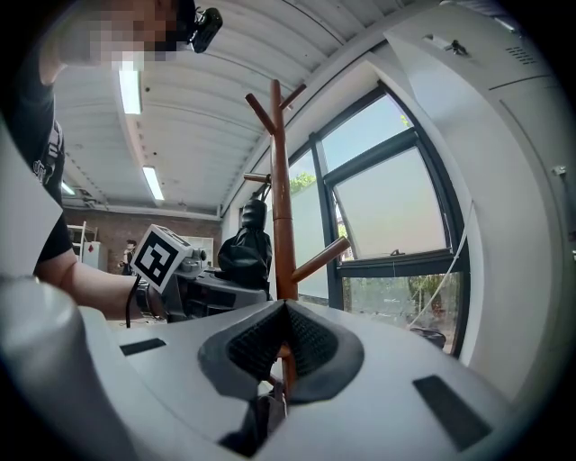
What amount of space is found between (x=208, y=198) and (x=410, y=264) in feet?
12.695

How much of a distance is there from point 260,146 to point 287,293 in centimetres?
196.1

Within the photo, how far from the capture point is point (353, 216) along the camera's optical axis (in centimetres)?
110.6

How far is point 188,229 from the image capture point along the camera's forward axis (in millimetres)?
3201

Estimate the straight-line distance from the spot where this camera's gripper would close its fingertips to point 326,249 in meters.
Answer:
0.091

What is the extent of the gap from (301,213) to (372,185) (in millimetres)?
813

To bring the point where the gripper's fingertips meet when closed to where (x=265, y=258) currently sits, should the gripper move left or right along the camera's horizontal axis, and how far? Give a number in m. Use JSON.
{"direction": "left", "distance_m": 0.026}

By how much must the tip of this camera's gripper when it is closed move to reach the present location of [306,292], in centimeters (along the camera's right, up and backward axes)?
(21.3, -61.3, -130.8)

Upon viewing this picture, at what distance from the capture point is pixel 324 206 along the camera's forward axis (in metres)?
1.176

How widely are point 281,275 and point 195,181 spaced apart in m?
3.131

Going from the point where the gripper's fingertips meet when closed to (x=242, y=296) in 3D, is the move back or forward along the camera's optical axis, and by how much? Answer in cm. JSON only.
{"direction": "forward", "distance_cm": 4.6}

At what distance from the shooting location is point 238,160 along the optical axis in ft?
6.856

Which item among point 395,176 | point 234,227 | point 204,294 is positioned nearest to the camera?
point 204,294

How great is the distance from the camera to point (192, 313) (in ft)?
0.441

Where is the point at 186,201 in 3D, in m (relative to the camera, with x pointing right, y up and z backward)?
(-2.659, 0.803, -3.057)

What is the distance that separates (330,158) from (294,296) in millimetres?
1467

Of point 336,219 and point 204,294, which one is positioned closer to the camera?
point 204,294

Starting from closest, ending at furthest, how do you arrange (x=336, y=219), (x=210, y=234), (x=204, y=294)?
(x=204, y=294) < (x=336, y=219) < (x=210, y=234)

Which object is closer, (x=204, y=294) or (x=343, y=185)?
(x=204, y=294)

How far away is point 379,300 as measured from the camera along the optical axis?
906 millimetres

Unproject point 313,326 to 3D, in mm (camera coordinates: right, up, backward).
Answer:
(15, -56, -70)

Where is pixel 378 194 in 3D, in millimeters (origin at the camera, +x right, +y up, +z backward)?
(702, 285, -920)

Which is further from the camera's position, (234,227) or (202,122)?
(234,227)

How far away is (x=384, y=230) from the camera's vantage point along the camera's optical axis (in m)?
0.892

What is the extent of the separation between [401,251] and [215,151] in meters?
2.589

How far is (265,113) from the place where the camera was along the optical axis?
0.709 ft

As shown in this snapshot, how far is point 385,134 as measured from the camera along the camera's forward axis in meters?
0.813
